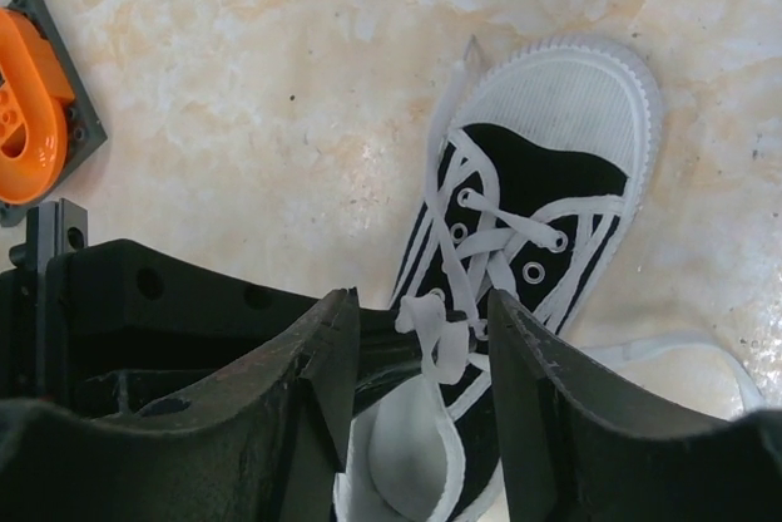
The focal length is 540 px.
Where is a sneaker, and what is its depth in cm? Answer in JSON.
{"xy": [542, 151], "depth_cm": 22.2}
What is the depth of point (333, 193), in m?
0.31
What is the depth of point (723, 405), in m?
0.24
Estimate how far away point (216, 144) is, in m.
0.34
